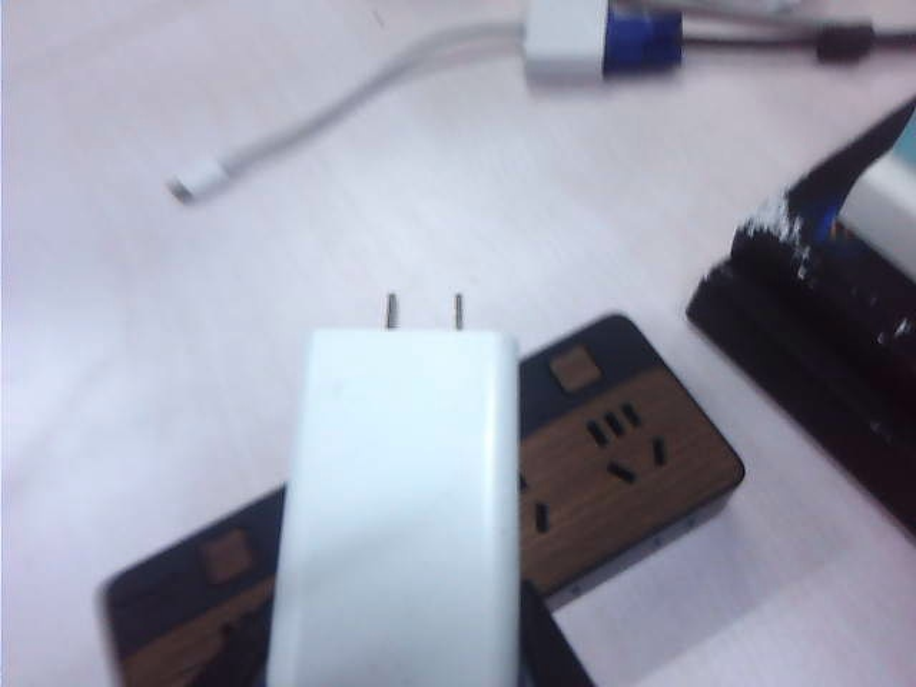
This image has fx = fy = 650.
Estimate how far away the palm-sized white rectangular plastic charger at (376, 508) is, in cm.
8.7
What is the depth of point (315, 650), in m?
0.079
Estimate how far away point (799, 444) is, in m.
0.230
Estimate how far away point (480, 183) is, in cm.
30.5
